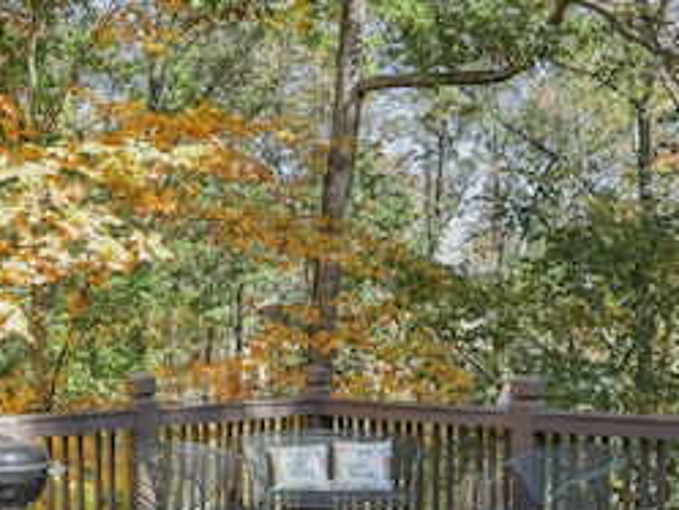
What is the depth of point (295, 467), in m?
5.074
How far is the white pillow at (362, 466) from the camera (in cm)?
514.3
